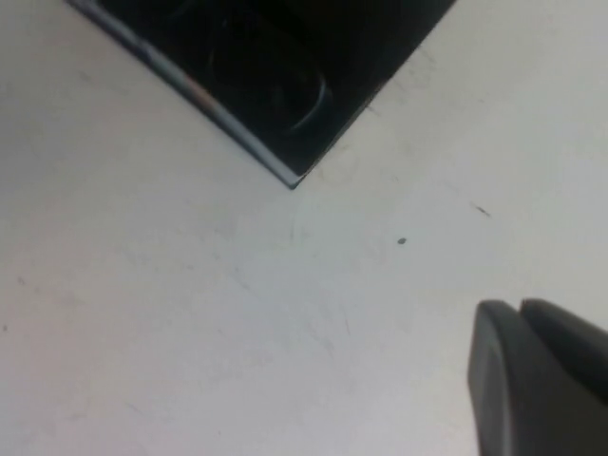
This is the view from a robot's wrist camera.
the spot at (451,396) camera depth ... 313 millimeters
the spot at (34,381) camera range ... 292 millimeters
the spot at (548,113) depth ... 332 millimeters
